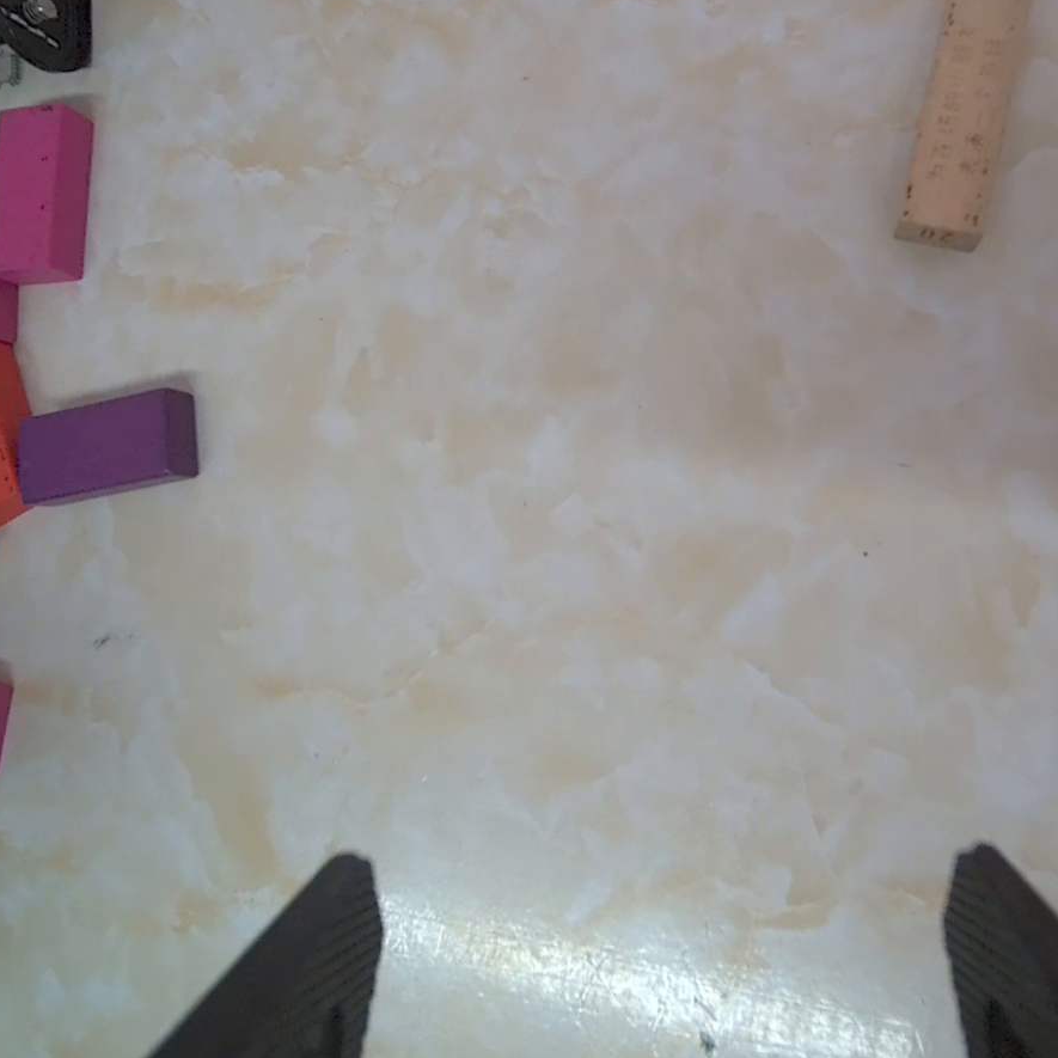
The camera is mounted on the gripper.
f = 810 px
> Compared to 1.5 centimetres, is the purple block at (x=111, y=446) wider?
yes
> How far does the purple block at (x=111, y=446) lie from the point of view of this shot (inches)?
11.0 inches
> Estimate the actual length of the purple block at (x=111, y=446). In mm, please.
64 millimetres
